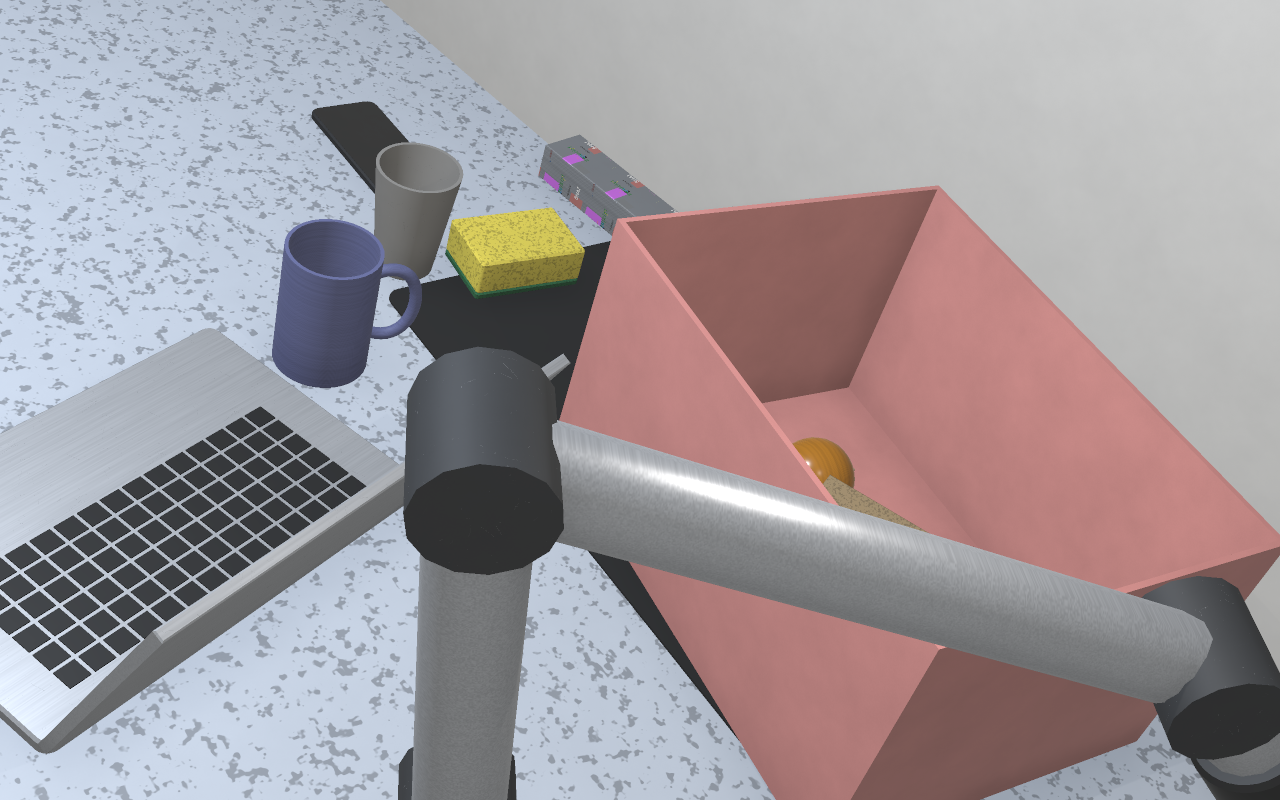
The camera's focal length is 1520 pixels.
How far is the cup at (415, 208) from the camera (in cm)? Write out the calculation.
Physical span ≈ 6.4 cm
Edge pixels: (375, 195), (448, 219)
Apparent span = √((448 − 375)² + (219 − 195)²) = 77 px
Distance from the camera = focal length × physical span ÷ apparent span = 1520 × 6.4 ÷ 77 = 126.3 cm
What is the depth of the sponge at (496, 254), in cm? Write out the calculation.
Physical span ≈ 11.6 cm
Edge pixels: (450, 260), (580, 245)
Apparent span = √((580 − 450)² + (260 − 245)²) = 131 px
Distance from the camera = focal length × physical span ÷ apparent span = 1520 × 11.6 ÷ 131 = 134.6 cm
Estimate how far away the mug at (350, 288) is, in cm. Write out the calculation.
Physical span ≈ 12.6 cm
Edge pixels: (339, 385), (358, 226)
Apparent span = √((358 − 339)² + (385 − 226)²) = 160 px
Distance from the camera = focal length × physical span ÷ apparent span = 1520 × 12.6 ÷ 160 = 119.7 cm
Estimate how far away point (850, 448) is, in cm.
129.6
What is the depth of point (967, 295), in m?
1.208
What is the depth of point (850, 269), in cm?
123.9
